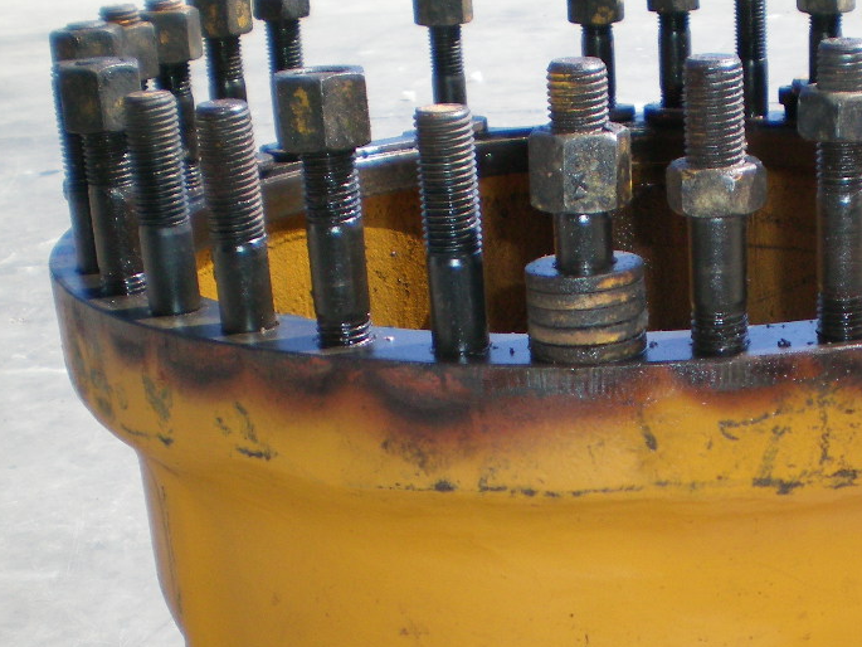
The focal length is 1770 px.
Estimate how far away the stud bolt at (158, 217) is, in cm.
86.7
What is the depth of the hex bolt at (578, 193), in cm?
76.1
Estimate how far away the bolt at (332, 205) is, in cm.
80.3
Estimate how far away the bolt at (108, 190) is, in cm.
90.0
